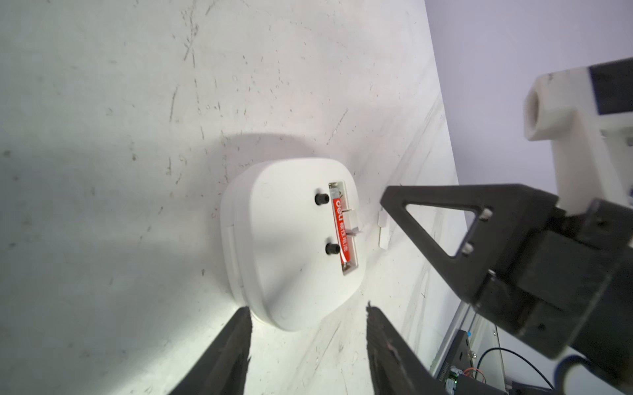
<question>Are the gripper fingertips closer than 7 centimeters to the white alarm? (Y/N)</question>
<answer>Y</answer>
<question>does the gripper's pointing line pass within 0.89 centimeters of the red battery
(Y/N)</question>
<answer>N</answer>
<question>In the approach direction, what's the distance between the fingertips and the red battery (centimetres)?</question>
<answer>6.0 centimeters</answer>
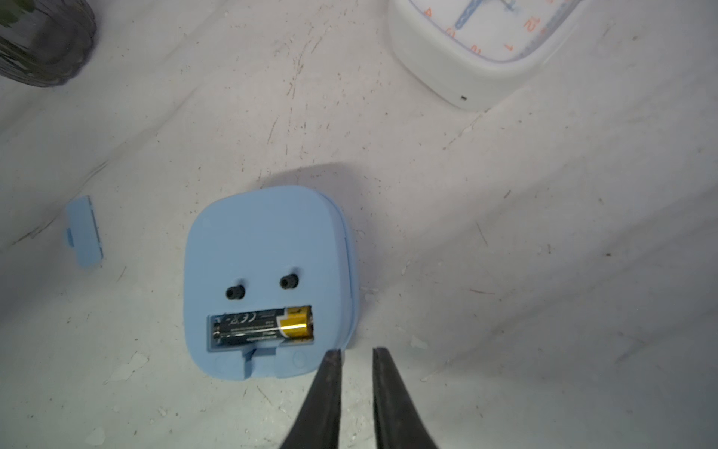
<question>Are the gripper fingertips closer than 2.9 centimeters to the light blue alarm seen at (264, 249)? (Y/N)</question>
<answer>N</answer>
